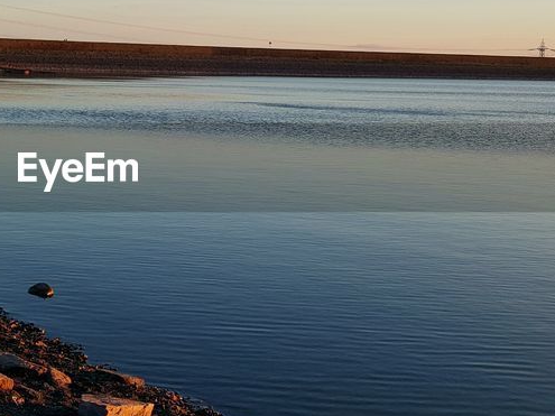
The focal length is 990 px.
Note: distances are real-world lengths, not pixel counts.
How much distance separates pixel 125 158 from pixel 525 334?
57.9 ft

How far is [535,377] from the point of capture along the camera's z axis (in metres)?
9.66

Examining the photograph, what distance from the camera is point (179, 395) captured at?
8535 mm

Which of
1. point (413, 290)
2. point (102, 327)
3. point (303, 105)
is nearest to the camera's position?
point (102, 327)

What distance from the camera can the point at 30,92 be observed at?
64621 mm

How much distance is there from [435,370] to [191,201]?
1078 centimetres

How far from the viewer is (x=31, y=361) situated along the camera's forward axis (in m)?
8.74

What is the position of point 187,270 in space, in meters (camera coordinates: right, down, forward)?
(-1.23, 0.85, 13.44)

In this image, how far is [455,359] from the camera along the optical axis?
1006 cm

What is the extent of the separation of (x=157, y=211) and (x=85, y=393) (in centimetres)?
1059

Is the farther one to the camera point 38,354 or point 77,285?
point 77,285

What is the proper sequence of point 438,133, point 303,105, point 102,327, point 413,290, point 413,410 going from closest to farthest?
point 413,410, point 102,327, point 413,290, point 438,133, point 303,105

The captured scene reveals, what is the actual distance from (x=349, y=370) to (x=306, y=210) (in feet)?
32.6

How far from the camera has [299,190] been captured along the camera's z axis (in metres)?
22.2

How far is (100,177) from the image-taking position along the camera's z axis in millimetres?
22745

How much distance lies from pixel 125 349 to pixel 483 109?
187ft

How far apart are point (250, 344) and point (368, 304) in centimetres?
233

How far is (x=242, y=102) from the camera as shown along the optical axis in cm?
6222

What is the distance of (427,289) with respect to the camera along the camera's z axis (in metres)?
13.0

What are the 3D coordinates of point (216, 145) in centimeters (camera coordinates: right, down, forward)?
(-200, -206, 3216)

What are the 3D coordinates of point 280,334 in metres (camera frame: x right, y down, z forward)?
(0.03, 1.34, 10.57)

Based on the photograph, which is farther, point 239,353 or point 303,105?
point 303,105

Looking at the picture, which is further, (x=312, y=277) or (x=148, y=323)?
(x=312, y=277)
